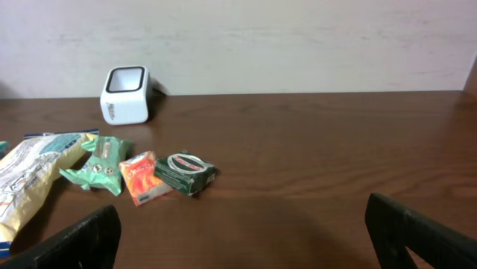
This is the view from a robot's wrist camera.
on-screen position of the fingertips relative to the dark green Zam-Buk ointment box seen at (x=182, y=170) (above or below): below
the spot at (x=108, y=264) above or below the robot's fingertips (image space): below
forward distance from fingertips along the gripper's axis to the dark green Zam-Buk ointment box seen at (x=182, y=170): 19.2 cm
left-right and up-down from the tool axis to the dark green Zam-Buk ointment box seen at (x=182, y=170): left by 7.0 cm, then down by 10.2 cm
